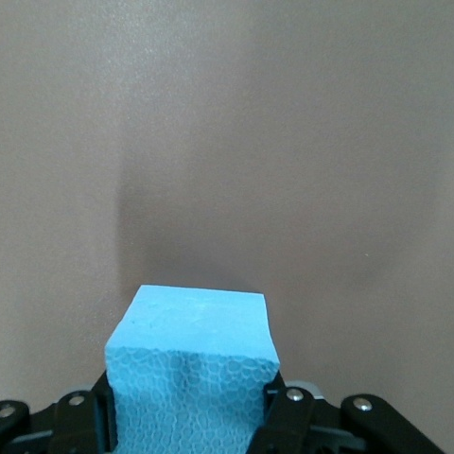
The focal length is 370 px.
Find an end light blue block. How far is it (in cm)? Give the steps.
Pixel: (192, 357)
Edges: (107, 369), (278, 369)
Size in pixels = 278 - 107 = 171 px
Real size ≈ 5.6 cm
Depth = focal length × real size / size in pixels = 370 × 5.6 / 171 = 12.1 cm
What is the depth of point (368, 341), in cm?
18.4
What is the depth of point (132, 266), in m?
0.176
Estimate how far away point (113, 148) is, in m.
0.167
